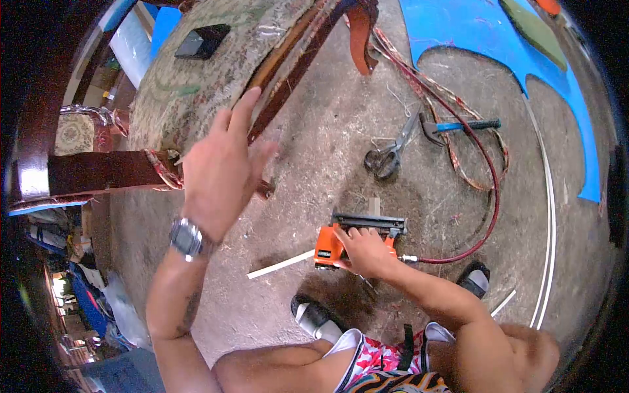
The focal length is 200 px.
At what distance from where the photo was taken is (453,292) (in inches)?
10.28

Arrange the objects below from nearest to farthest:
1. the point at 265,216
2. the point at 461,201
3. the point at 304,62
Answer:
the point at 304,62 < the point at 461,201 < the point at 265,216

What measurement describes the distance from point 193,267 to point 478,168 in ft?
2.16

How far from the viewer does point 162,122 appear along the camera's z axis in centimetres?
25.9

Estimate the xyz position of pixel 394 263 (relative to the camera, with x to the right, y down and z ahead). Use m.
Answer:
(0.142, 0.127, 0.339)

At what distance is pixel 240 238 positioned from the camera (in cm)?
64.9

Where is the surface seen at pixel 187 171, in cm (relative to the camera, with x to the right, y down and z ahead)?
(-12.5, -2.3, 16.3)

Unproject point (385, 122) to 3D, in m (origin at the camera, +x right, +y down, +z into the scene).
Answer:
(0.190, -0.207, 0.522)

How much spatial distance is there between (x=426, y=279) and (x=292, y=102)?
0.62 metres

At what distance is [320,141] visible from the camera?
57.7cm

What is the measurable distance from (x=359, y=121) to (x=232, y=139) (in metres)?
0.46

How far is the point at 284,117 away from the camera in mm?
618

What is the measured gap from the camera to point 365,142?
53.4cm

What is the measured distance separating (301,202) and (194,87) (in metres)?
0.42

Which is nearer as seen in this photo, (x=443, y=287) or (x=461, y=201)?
(x=443, y=287)

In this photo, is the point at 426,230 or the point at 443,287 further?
the point at 426,230

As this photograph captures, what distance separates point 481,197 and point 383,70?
48.3 centimetres

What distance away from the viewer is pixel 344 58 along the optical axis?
1.878 ft

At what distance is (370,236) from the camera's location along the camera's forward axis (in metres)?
0.41

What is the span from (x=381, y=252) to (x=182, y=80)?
1.611ft

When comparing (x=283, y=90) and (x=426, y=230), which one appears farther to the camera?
(x=426, y=230)

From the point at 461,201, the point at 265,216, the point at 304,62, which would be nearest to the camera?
the point at 304,62

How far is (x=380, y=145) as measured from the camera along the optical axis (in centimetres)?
52.0
